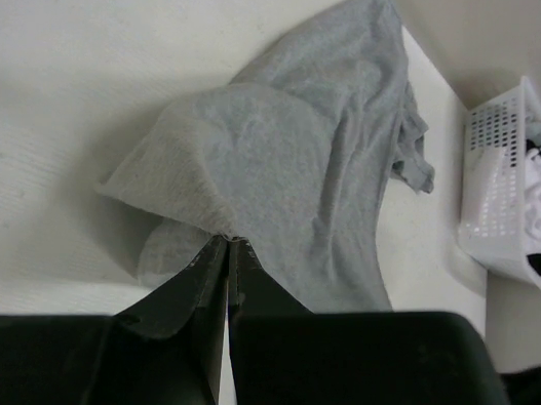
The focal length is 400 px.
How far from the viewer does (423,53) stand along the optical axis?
2.235 feet

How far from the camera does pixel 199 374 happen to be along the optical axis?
0.065 meters

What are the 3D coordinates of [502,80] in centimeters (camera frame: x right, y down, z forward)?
(42.2, -22.3, 75.6)

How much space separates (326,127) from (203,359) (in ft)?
1.248

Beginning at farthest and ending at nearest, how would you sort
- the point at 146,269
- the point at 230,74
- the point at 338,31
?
the point at 338,31
the point at 230,74
the point at 146,269

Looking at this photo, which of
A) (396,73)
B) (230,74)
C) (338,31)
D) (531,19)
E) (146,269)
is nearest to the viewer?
(146,269)

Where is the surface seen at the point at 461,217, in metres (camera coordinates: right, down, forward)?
(0.333, 0.027, 0.723)

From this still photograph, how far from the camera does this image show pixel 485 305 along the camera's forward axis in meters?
0.790

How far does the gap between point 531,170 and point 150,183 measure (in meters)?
0.755

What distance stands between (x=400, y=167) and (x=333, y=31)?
20.9 cm

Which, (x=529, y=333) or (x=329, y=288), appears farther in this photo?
(x=529, y=333)

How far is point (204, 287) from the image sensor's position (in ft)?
0.305

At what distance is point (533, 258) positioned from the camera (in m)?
0.779

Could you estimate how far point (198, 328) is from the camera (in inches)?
2.56

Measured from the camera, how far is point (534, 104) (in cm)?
77.4

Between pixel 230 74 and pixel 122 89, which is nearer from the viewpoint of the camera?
pixel 122 89

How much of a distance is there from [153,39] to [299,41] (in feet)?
0.557

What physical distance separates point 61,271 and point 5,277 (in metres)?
0.032

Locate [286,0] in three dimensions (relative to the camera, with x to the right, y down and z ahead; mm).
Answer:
(17, -219, 434)

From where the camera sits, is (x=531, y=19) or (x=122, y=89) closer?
(x=122, y=89)

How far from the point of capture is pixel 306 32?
43.4 centimetres

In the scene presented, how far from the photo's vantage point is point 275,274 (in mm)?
356

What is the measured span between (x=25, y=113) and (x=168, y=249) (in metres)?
0.126
